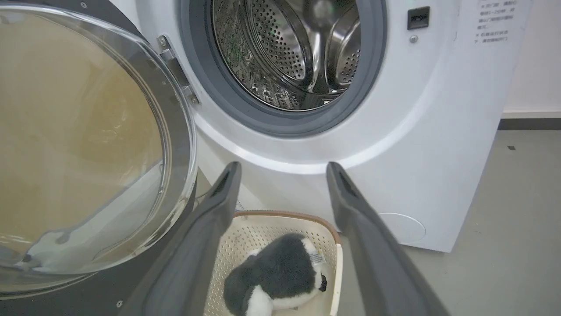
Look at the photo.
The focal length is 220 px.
What is the distance between the washing machine at (416, 131) and point (420, 153), measured point to point?
=> About 40 millimeters apart.
